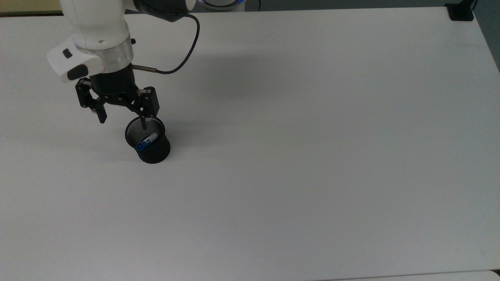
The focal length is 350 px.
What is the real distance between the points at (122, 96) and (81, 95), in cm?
8.4
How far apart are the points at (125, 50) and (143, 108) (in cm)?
15.8
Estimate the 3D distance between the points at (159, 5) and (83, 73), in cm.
16.0
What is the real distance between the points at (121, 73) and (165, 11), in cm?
13.1
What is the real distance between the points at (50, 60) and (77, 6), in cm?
11.6
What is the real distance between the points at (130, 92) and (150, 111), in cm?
5.3
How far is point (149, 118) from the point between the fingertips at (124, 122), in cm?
6.0
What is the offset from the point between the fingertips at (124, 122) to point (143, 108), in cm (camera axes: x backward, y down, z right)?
3.1, -2.6, 5.0
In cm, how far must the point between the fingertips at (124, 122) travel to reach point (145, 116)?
6.9
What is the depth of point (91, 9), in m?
0.477
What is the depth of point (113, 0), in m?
0.490
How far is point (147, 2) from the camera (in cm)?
54.1
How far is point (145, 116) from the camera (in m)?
0.686
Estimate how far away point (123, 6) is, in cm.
52.0
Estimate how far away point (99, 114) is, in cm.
69.9
